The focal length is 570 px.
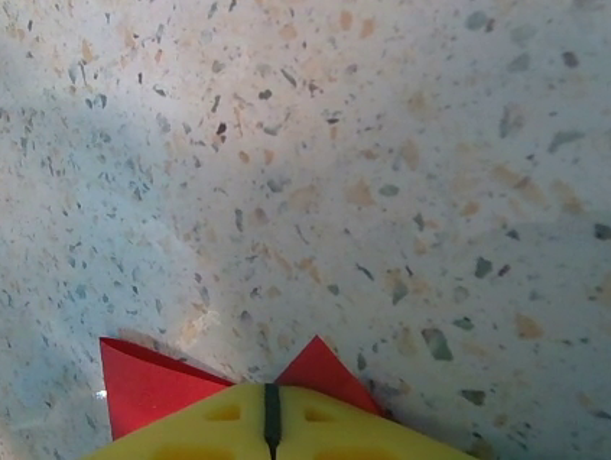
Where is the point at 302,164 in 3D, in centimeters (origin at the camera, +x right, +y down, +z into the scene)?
(0.0, -0.9, 8.1)

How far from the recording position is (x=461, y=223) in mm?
70

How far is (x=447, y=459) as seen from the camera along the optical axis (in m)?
0.068

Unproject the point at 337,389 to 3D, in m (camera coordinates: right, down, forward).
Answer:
(0.005, 0.024, 0.087)

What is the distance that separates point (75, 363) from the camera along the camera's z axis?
13.5 centimetres

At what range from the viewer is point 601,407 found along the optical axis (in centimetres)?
6.6

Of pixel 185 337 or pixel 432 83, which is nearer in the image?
pixel 432 83

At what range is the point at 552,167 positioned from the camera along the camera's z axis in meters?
0.062

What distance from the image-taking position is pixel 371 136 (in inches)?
2.89

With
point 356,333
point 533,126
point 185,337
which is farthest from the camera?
point 185,337

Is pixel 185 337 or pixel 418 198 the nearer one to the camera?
pixel 418 198

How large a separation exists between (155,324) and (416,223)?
0.202 ft

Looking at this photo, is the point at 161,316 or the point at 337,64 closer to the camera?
the point at 337,64

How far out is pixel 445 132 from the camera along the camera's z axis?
0.222 ft

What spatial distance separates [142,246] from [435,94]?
0.212ft

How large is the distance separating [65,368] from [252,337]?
0.068m

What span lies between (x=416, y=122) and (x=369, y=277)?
2.2 centimetres

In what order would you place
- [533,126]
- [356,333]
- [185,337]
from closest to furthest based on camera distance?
1. [533,126]
2. [356,333]
3. [185,337]

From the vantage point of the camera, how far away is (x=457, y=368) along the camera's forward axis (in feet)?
0.246

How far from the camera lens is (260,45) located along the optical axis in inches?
3.15

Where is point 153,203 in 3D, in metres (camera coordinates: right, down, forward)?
(-0.028, -0.005, 0.102)

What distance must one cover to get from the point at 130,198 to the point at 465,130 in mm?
66
